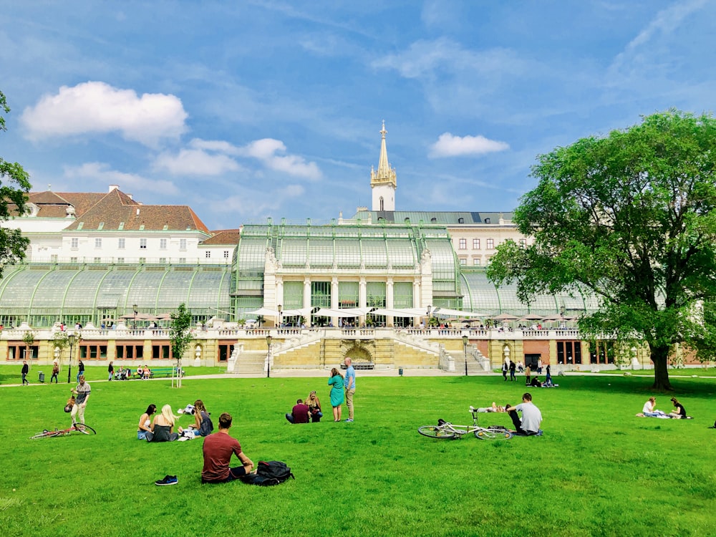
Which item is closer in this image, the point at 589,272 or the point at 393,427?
the point at 393,427

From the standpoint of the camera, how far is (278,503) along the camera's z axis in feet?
38.7

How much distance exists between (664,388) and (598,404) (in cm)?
1064

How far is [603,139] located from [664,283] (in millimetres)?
11692

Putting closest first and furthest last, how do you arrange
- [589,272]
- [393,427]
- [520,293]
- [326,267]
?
1. [393,427]
2. [589,272]
3. [520,293]
4. [326,267]

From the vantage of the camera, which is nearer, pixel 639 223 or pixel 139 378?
pixel 639 223

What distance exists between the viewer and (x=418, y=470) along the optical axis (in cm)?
1427

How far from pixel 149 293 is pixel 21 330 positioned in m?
16.0

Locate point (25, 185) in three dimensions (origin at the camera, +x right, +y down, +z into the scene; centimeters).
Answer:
(-2227, -554, 3844)

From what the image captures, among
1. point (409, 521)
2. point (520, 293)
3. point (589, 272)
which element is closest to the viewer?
point (409, 521)

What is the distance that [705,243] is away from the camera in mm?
32719

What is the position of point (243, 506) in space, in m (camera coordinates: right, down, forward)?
(-2.32, 4.84, 11.68)

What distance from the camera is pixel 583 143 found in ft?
130

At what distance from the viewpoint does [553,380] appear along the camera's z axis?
43938 millimetres

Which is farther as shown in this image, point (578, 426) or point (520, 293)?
point (520, 293)

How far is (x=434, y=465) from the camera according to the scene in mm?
14719

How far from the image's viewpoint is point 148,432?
1891 centimetres

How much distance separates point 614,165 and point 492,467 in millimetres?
27356

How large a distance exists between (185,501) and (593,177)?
3382 centimetres

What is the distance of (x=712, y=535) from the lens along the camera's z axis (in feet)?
33.5

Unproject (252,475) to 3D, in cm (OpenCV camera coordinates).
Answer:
(-245, 481, 1333)

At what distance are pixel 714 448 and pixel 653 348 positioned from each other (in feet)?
68.5

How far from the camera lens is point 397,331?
5969cm
